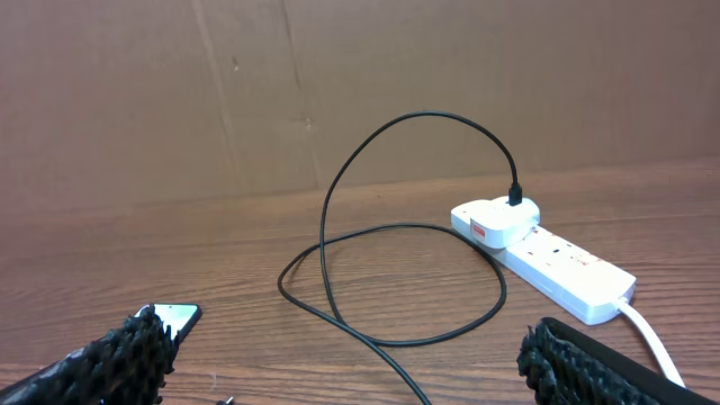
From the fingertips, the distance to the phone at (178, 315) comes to 356 millimetres.
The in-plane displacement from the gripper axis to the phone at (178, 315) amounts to 191 millimetres left and 199 millimetres down.
